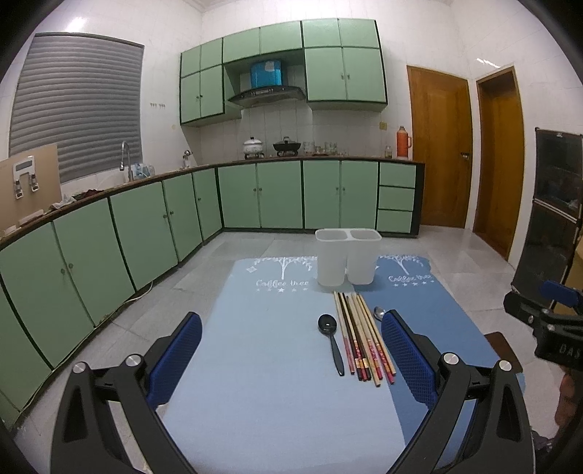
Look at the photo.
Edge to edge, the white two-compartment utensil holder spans 15 centimetres.
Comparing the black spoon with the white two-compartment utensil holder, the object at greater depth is the white two-compartment utensil holder.
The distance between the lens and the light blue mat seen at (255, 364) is 33 centimetres.
